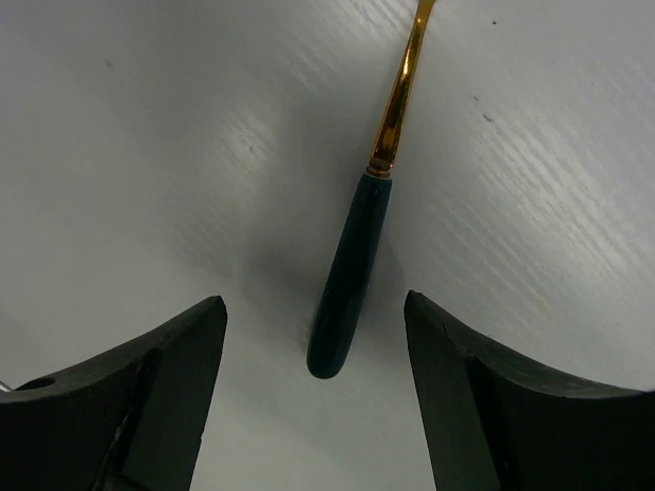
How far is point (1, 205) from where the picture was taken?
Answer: Approximately 6.5 inches
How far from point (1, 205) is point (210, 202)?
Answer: Approximately 3.4 inches
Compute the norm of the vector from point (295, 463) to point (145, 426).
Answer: Approximately 5.4 inches
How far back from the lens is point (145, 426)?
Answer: Approximately 3.3 inches
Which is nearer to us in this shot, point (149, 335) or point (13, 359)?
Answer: Point (149, 335)
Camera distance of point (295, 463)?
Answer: Approximately 7.9 inches
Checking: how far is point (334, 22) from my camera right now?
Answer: Approximately 5.0 inches
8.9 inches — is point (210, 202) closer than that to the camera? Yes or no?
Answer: Yes
